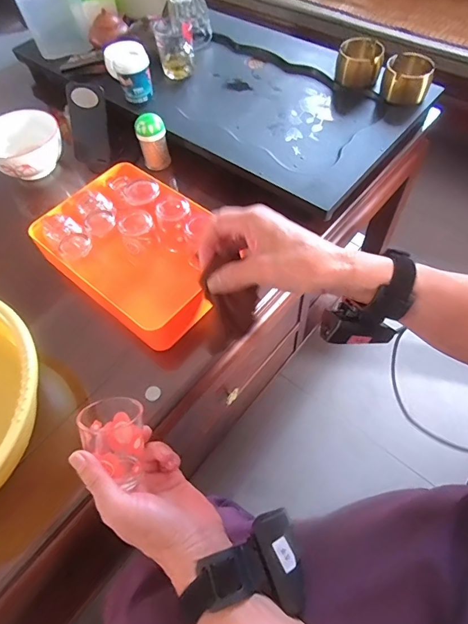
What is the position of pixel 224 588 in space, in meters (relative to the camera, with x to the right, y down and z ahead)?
(-0.007, 0.206, 0.306)

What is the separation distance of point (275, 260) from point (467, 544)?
28.5 centimetres

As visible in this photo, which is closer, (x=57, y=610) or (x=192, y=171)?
(x=192, y=171)

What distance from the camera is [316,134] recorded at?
0.68 m

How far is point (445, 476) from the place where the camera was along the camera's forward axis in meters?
0.91

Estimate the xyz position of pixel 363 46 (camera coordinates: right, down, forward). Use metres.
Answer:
(0.230, -0.472, 0.722)

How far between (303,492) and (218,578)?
85.9 centimetres

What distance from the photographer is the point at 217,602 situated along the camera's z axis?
0.991 feet

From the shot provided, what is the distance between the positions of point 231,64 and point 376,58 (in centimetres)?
27.9

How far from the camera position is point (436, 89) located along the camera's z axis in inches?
26.84

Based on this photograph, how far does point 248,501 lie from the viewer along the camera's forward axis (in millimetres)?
1122

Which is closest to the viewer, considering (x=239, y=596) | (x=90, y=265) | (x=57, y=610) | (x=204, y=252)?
(x=239, y=596)

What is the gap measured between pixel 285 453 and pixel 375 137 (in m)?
0.81

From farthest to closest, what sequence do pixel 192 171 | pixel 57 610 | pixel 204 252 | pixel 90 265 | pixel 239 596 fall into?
pixel 57 610, pixel 192 171, pixel 90 265, pixel 204 252, pixel 239 596

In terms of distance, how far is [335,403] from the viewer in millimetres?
1017

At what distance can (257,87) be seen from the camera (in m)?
0.76

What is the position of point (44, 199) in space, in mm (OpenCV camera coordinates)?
(-352, -210, 758)

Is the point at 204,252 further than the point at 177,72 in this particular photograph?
No

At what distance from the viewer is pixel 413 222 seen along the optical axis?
130.9 cm

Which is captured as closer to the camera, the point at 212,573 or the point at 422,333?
the point at 212,573

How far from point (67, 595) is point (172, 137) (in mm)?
930

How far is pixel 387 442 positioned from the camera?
0.97m

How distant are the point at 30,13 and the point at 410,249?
1.18 meters
